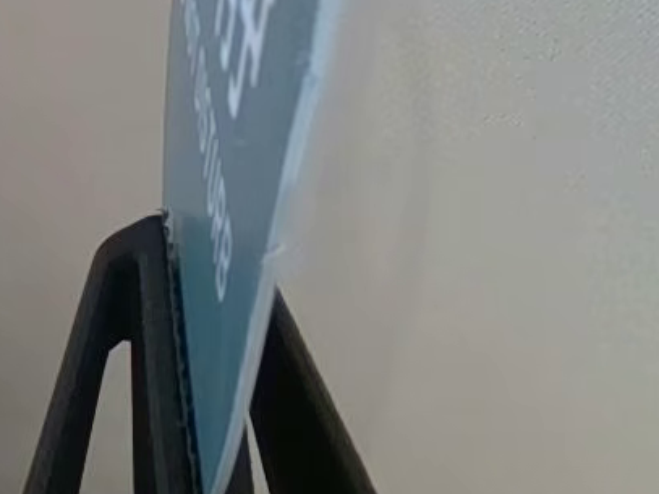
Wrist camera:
If I drew a straight line from the spot at pixel 564,93 to the spot at pixel 525,59, how long would it be in cm?
Answer:
about 1.3 centimeters
Depth of the spot at pixel 514,224 from the viewer in cm?
Answer:
about 33.3 centimeters
Calculate the distance from the spot at pixel 509,18 to the spot at pixel 514,224. Give it in cm.
Answer:
about 6.6 centimeters
Depth reading at the spot at pixel 564,93 in cm?
Answer:
about 30.0 centimeters
What's the camera depth reading for the spot at pixel 509,18 in cm?
Answer:
about 29.3 centimeters
Compute the depth of the spot at pixel 601,170 in camera coordinates. Give it in cm.
Answer:
about 30.8 centimeters
is the camera less than 20 centimeters away from the spot at pixel 609,232
True or false?
Answer:
false
